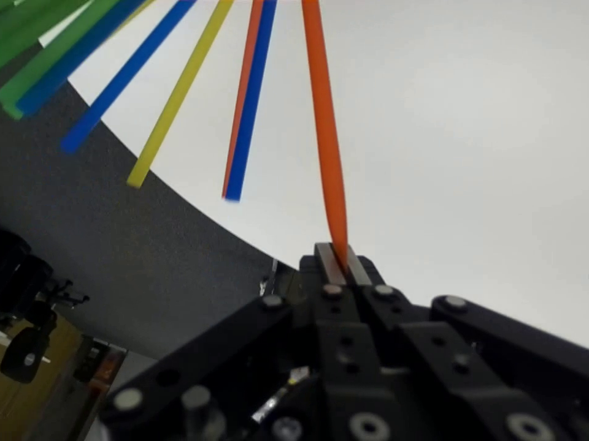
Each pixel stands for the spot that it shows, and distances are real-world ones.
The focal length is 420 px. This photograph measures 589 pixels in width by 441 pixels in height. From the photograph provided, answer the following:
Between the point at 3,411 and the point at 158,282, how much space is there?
124.46 inches

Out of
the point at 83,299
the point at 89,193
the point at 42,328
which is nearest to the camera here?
the point at 89,193

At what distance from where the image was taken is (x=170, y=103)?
0.755 feet

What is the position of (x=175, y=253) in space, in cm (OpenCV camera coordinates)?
(-81.3, 22.8, 278.9)

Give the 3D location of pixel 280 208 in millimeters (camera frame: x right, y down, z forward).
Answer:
(-22, -18, 617)

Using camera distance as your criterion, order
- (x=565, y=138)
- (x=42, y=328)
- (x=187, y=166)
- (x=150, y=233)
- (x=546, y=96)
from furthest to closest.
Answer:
(x=42, y=328)
(x=150, y=233)
(x=187, y=166)
(x=565, y=138)
(x=546, y=96)

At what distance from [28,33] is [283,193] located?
42.7cm

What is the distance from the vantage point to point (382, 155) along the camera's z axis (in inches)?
18.81

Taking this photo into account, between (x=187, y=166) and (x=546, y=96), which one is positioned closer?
(x=546, y=96)

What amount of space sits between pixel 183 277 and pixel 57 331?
3252 mm

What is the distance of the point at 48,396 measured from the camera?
5.362 m

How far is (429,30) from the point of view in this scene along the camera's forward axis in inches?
13.85

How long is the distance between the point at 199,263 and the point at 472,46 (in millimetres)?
2614

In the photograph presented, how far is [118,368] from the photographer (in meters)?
6.068

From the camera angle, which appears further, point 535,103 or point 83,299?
point 83,299

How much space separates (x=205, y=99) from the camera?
1.576 feet

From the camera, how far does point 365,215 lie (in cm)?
57.4

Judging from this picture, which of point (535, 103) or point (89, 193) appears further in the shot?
point (89, 193)

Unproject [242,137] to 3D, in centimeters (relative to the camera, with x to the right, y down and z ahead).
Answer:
(-2.7, -4.3, 21.5)

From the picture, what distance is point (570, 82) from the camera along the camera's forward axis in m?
0.360

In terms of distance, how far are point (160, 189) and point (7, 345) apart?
10.728ft

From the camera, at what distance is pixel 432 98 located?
1.322ft

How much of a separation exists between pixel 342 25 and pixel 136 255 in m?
2.962
